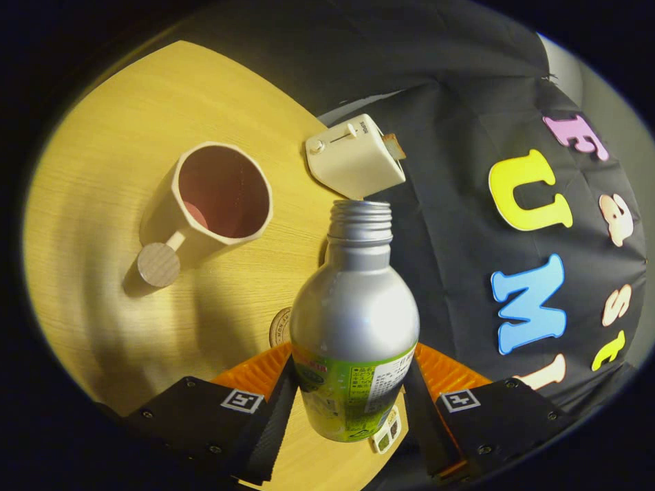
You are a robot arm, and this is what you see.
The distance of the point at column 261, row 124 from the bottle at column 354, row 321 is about 39.0 centimetres.
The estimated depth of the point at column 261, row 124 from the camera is 32.5 centimetres.
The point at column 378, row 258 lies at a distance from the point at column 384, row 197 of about 62.2 centimetres.
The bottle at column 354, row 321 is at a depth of 8.0 centimetres.
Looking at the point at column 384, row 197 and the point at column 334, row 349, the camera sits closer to the point at column 334, row 349.
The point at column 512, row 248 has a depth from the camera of 48.8 centimetres.
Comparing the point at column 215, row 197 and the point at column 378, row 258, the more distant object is the point at column 215, row 197.
